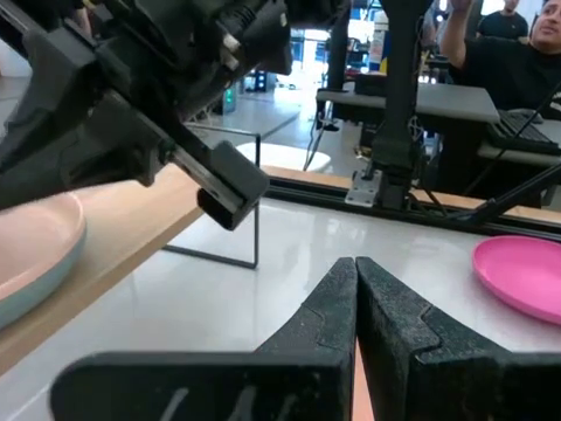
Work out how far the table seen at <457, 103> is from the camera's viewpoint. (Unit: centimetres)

The table seen at <457, 103> sits about 92.0 centimetres away.

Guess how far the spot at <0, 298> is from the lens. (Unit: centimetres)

17.6 centimetres or so.

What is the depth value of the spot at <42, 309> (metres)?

Approximately 0.204 metres.

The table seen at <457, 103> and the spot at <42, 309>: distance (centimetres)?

Approximately 97.0 centimetres.

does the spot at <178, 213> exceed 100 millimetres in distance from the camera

Yes

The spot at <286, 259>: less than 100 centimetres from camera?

Yes

